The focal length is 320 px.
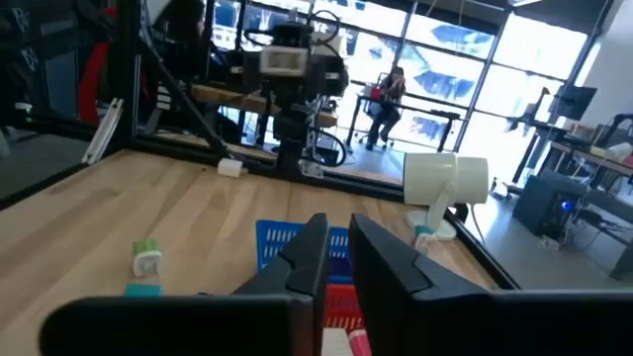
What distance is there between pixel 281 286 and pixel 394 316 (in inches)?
0.98

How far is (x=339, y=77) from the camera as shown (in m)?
0.521

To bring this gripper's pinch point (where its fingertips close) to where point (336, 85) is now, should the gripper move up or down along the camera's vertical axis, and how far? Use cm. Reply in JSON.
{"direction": "up", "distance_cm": 16.4}

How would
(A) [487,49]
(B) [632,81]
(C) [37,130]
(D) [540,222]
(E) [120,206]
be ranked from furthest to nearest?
(A) [487,49] > (B) [632,81] > (D) [540,222] > (C) [37,130] > (E) [120,206]

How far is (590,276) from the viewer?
2.508 m

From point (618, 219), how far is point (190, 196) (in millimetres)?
3649

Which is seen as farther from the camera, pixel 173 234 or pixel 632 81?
pixel 632 81

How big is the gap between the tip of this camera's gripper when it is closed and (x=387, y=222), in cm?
55.9

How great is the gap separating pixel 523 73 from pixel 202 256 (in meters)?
4.681

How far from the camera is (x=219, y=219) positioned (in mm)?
518

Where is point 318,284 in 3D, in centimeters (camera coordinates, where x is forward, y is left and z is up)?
(6.6, -0.1, -2.2)

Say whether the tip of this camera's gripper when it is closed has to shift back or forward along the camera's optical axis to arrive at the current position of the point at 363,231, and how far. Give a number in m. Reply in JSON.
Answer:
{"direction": "back", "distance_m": 0.020}

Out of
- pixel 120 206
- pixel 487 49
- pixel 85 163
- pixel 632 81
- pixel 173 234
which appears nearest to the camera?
pixel 173 234

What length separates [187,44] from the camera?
172.5cm

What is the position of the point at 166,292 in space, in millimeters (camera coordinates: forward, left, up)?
(351, 162, -129)

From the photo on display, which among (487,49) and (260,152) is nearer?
(260,152)

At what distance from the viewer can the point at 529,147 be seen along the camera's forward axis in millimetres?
3641

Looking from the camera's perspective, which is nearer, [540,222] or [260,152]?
[260,152]

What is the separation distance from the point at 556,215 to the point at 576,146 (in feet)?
2.798

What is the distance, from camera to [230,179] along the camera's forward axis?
26.57 inches

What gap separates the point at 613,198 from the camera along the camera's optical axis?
2838 mm

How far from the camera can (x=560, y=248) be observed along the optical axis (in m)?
2.879

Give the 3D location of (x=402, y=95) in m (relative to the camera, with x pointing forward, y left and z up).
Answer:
(4.064, -1.103, 1.005)

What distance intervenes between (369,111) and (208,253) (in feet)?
12.680

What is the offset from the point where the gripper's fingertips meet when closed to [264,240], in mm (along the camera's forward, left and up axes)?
(322, 78, -70)

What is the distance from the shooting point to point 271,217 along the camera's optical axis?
564 millimetres

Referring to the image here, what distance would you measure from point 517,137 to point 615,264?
1655mm
